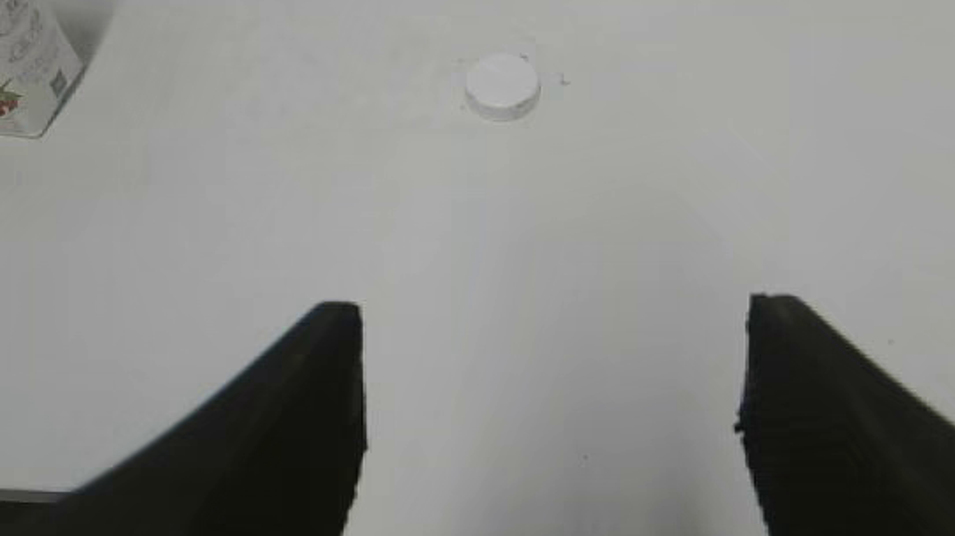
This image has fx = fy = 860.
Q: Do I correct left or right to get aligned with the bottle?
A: Left
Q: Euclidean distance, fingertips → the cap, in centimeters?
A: 35.0 centimetres
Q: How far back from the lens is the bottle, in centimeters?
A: 40.6 centimetres
